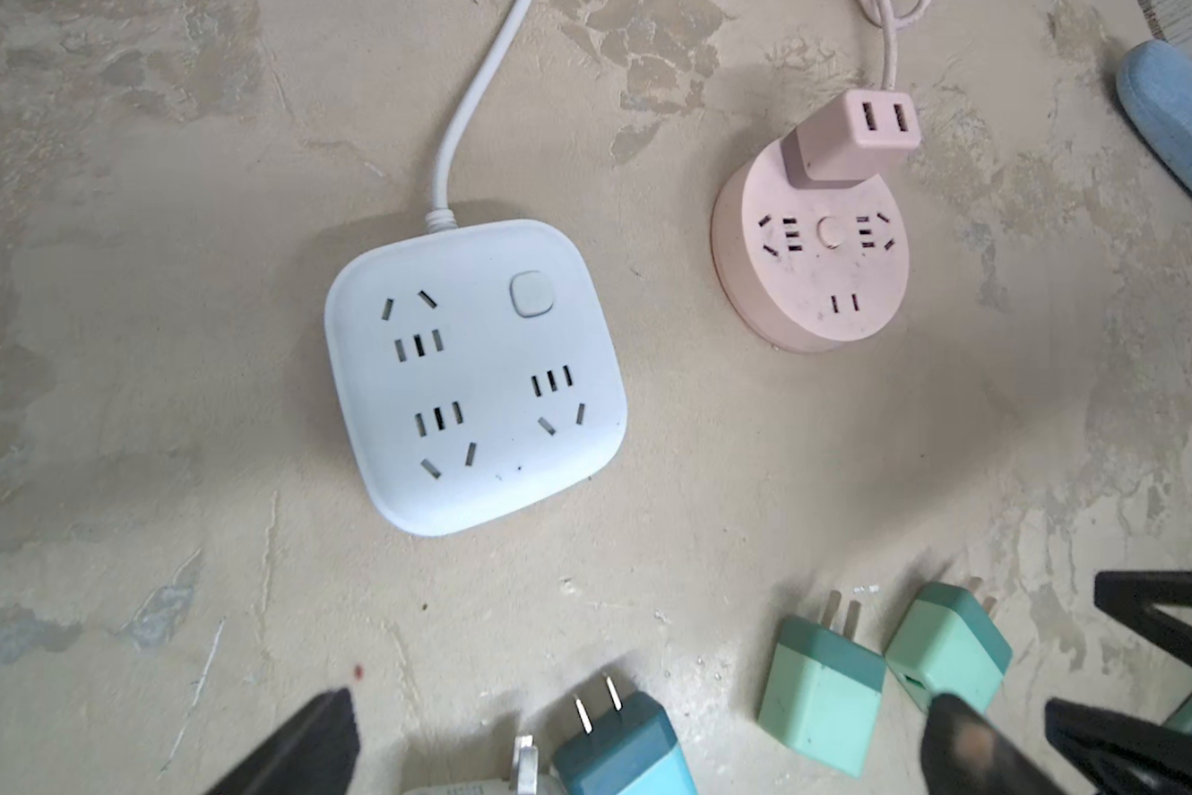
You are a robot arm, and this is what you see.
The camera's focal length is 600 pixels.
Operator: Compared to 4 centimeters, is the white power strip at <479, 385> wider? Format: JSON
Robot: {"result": true}
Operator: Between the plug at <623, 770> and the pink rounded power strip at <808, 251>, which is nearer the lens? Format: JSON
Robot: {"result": "plug"}
